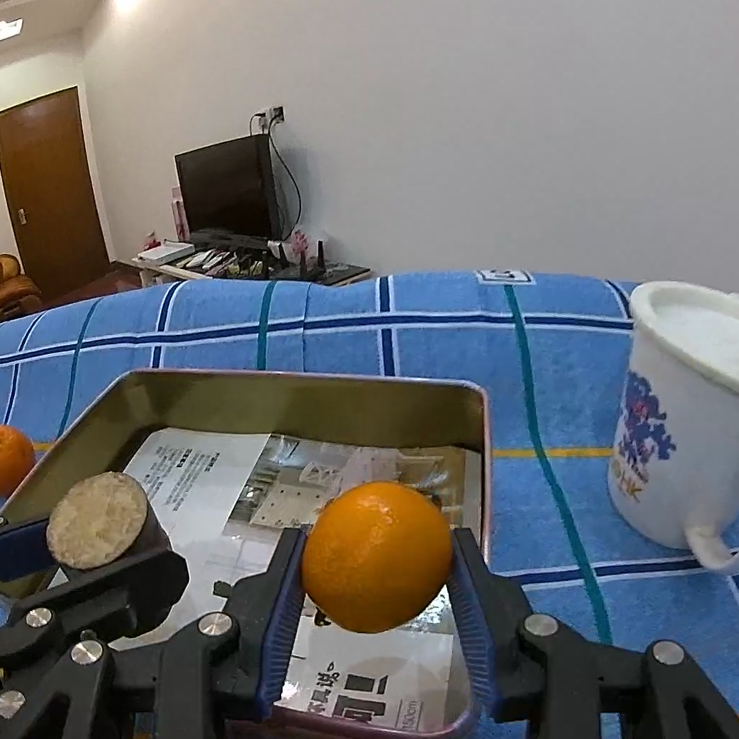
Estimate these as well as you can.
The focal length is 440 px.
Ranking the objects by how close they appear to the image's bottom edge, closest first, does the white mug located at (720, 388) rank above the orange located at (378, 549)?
No.
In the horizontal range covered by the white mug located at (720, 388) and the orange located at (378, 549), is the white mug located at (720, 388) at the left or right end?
Right.
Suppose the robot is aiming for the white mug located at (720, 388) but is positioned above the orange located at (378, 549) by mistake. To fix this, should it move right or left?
Right.
